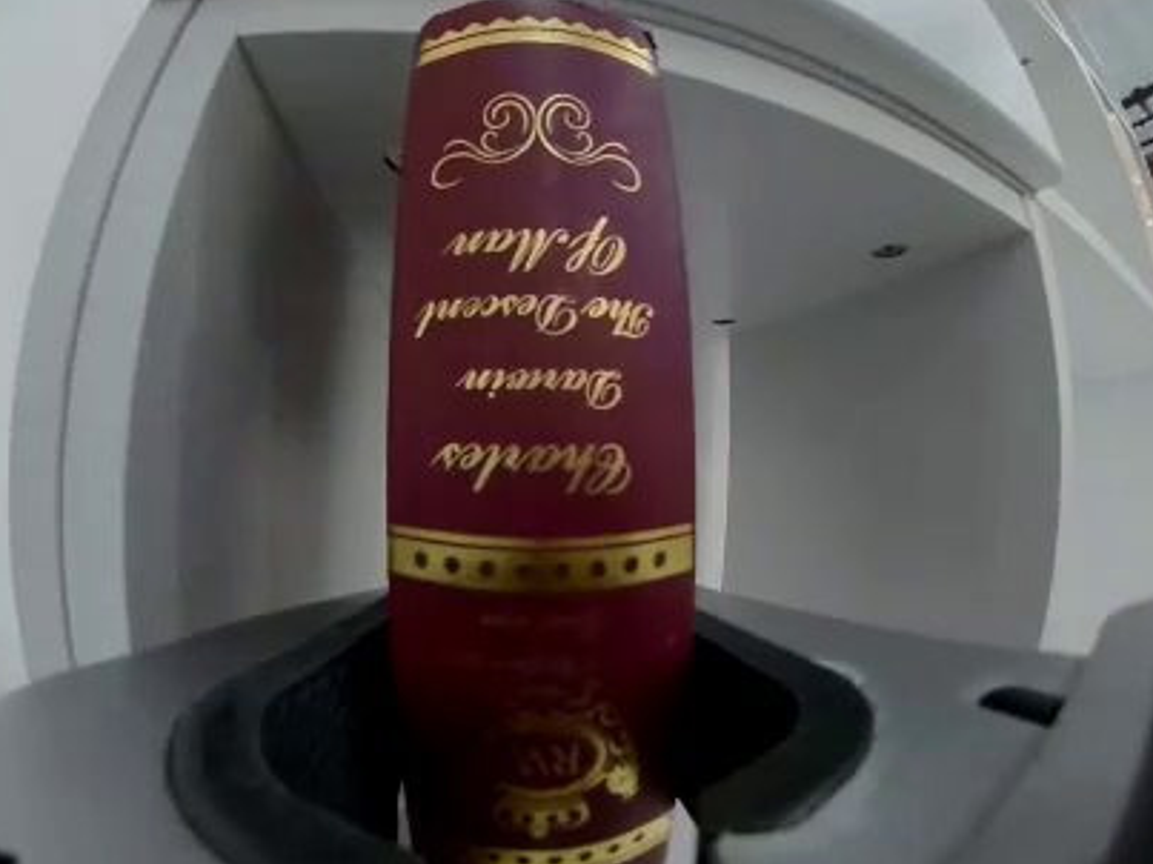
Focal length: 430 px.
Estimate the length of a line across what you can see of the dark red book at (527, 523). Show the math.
Actual span ≈ 5.2 cm
Opposite edges: (390, 523), (690, 523)
Span in the image = 690 - 390 = 300 px
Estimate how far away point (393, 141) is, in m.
0.107
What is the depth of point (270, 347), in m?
0.111
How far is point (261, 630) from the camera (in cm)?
7.0
